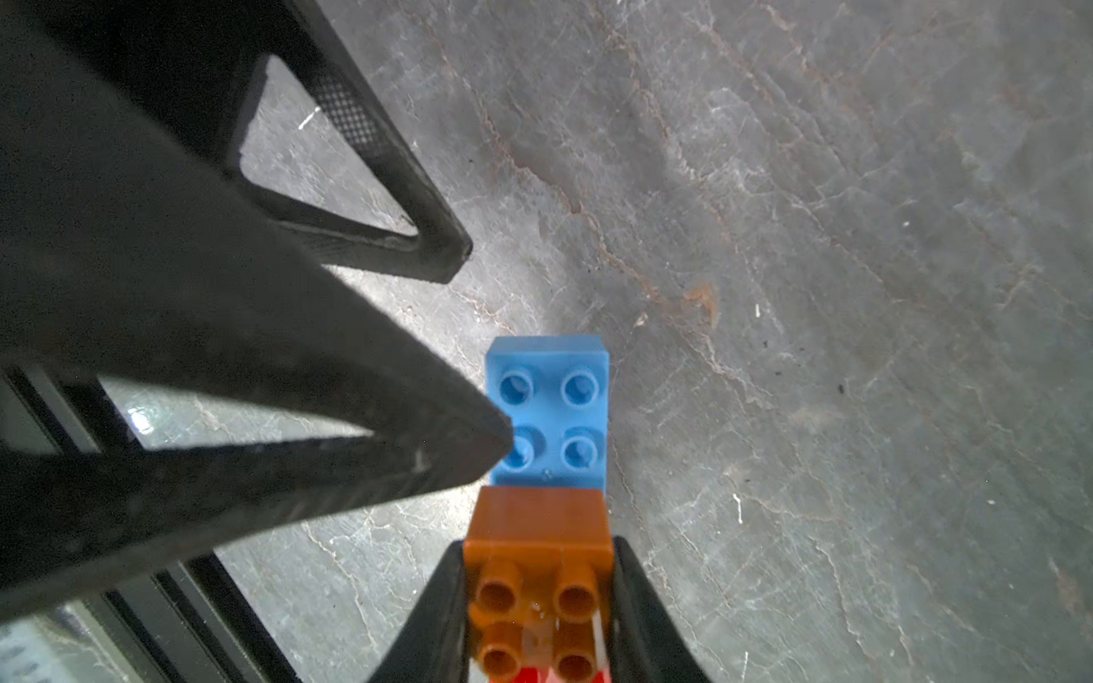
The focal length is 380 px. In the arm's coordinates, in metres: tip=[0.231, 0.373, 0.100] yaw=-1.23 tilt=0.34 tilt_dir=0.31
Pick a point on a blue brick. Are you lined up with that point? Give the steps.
Blue brick: at (546, 403)
Where the gripper would land: (538, 558)
Offset right in the picture ~ 0.003 m
Offset up in the picture ~ 0.034 m
Picture right, in the arm's axes = (cos(yaw), sin(yaw)) = (cos(-1.23), sin(-1.23)) = (0.334, -0.942)
Picture up, in the arm's axes = (-sin(yaw), cos(yaw)) = (0.942, 0.334)
Move = offset right * picture right + offset up * picture up = 0.003 * (0.334, -0.942) + 0.034 * (0.942, 0.334) = (0.033, 0.009) m
New position = tip + move = (0.231, 0.373) + (0.033, 0.009) = (0.264, 0.382) m
Distance to move = sqrt(0.033**2 + 0.009**2) = 0.034 m
Lined up (within 0.02 m)? 0.034 >= 0.02, so no
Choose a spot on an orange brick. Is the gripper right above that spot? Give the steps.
Orange brick: at (538, 533)
Where the gripper would land: (538, 558)
Offset right in the picture ~ 0.000 m
Offset up in the picture ~ 0.013 m
Picture right, in the arm's axes = (cos(yaw), sin(yaw)) = (cos(-1.23), sin(-1.23)) = (0.334, -0.942)
Picture up, in the arm's axes = (-sin(yaw), cos(yaw)) = (0.942, 0.334)
Move = offset right * picture right + offset up * picture up = 0.000 * (0.334, -0.942) + 0.013 * (0.942, 0.334) = (0.012, 0.004) m
New position = tip + move = (0.231, 0.373) + (0.012, 0.004) = (0.243, 0.377) m
Distance to move = sqrt(0.012**2 + 0.004**2) = 0.013 m
Lined up (within 0.02 m)? 0.013 < 0.02, so yes
